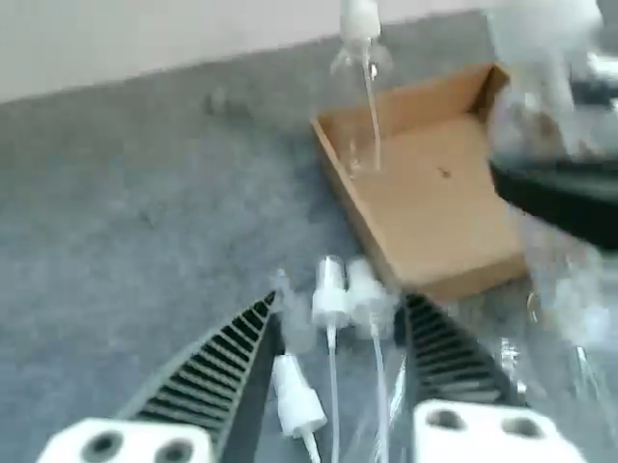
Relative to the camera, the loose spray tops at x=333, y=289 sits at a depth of 25.9 cm.
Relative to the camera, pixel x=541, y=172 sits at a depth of 10.5 cm.
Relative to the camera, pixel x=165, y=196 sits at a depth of 34.1 cm.
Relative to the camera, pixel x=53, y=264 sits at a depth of 31.5 cm.
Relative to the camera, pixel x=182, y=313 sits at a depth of 28.1 cm.
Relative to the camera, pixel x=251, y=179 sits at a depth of 34.1 cm.
